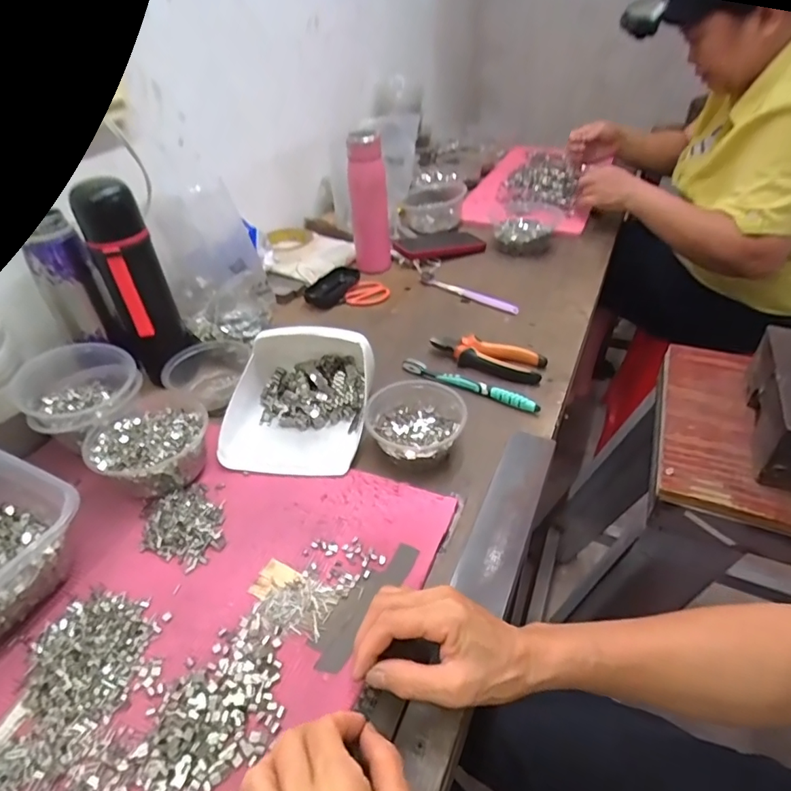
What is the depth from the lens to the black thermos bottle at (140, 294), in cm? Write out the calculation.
Opposite edges: (73, 187), (161, 386)
Actual size across the line of sight ≈ 25.8 cm
Size in pixels = √((161 - 73)² + (386 - 187)²) = 218 px
Focal length ≈ 510 px
Distance = focal length · actual size / size in pixels = 510 · 25.8 / 218 = 60.4 cm
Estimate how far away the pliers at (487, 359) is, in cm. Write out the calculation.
Opposite edges: (429, 341), (541, 375)
Actual size across the line of sight ≈ 15.4 cm
Size in pixels = √((541 - 429)² + (375 - 341)²) = 117 px
Distance = focal length · actual size / size in pixels = 510 · 15.4 / 117 = 67.1 cm
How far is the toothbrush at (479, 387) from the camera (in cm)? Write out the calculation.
Opposite edges: (402, 362), (540, 409)
Actual size across the line of sight ≈ 18.1 cm
Size in pixels = √((540 - 402)² + (409 - 362)²) = 146 px
Distance = focal length · actual size / size in pixels = 510 · 18.1 / 146 = 63.2 cm
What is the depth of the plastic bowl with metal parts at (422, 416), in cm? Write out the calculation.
Opposite edges: (364, 421), (466, 421)
Actual size across the line of sight ≈ 11.0 cm
Size in pixels = 466 - 364 = 102 px
Distance = focal length · actual size / size in pixels = 510 · 11.0 / 102 = 55.0 cm
